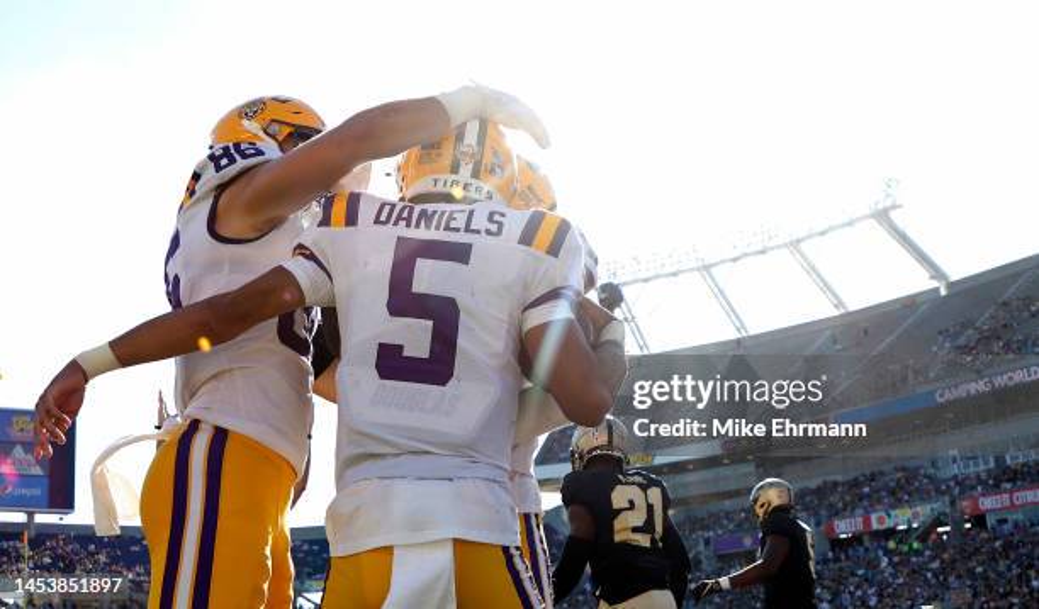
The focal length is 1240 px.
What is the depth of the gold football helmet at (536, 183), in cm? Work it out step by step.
Endpoints: (520, 155), (520, 209)
True size ≈ 21.5 cm
Size in the image = 209 - 155 = 54 px
Distance from the camera = focal length × true size / size in the image = 1240 × 21.5 / 54 = 493.7 cm
